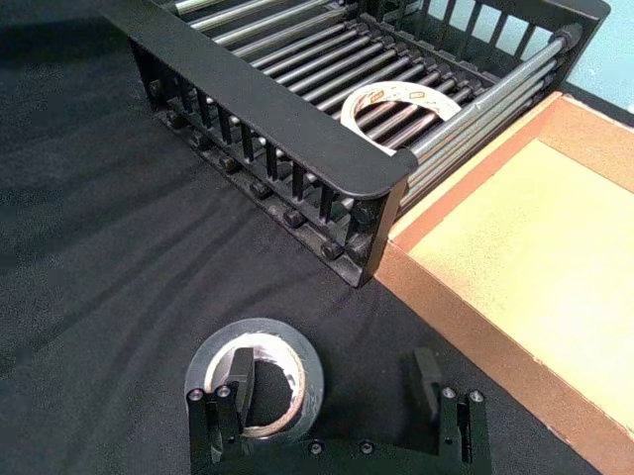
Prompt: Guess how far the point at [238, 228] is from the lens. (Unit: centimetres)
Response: 24.6

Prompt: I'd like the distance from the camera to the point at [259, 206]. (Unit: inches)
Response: 10.1

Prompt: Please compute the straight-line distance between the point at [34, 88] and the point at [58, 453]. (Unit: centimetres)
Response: 29.4

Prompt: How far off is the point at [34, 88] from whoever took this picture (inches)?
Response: 12.6

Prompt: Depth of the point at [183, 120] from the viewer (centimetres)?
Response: 29.6

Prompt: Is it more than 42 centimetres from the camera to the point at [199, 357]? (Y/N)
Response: N

